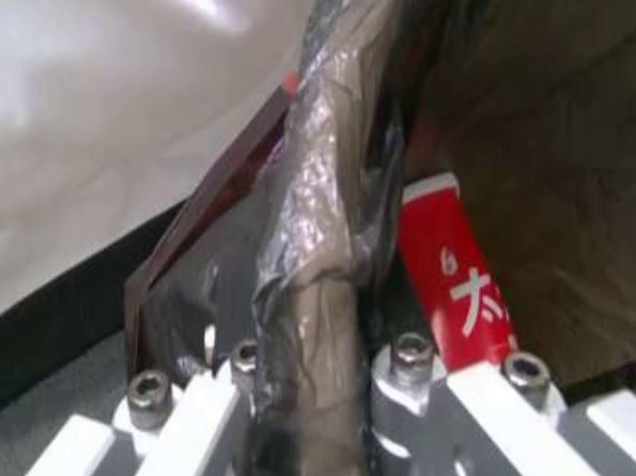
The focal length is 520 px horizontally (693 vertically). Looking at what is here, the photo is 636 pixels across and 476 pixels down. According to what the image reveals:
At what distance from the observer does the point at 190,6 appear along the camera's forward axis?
19.3 cm

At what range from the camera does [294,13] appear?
226 millimetres

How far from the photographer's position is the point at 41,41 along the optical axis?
167 millimetres

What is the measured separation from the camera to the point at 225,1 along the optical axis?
0.201m

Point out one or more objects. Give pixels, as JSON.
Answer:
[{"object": "bin", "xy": [600, 94]}, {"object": "red-and-white cup", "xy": [460, 273]}]

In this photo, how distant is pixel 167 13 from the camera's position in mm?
189
